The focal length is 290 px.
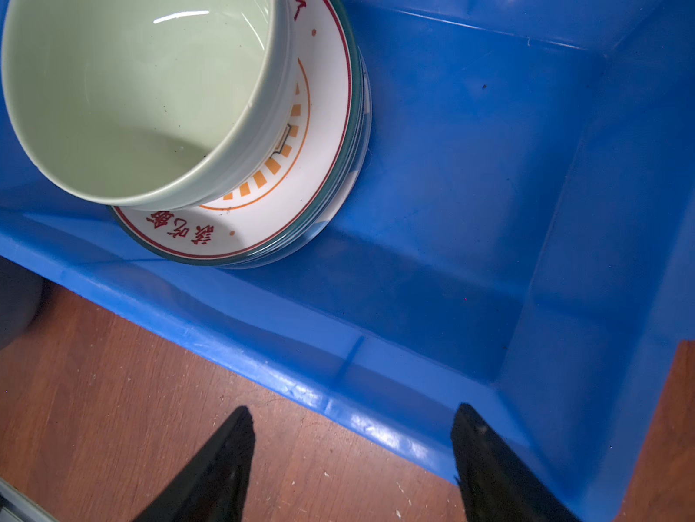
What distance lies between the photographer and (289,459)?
9.12 inches

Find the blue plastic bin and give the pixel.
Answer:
[471, 204]

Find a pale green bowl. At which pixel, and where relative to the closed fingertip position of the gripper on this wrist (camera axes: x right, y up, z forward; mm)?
(133, 91), offset (-142, 153, 98)

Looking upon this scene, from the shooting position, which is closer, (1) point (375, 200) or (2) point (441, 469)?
(2) point (441, 469)

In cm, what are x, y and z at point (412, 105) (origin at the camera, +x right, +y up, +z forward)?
(4.7, 10.4, 20.6)

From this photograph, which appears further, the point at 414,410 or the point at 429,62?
the point at 429,62

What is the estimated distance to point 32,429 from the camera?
287mm

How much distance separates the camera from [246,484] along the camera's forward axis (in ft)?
0.304

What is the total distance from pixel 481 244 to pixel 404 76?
125mm

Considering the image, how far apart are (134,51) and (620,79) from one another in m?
0.295

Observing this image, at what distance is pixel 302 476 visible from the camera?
0.229 metres

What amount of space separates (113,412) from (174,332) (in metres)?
0.206

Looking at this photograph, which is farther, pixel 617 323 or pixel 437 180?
pixel 437 180

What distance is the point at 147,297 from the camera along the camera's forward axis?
0.479 ft

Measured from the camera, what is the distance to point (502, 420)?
0.502ft

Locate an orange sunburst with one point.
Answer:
(285, 150)

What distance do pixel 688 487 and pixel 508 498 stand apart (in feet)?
0.729

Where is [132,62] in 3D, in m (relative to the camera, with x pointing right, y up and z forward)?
(-0.139, 0.120, 0.188)

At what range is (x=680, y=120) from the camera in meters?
0.112

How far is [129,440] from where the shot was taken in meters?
0.263
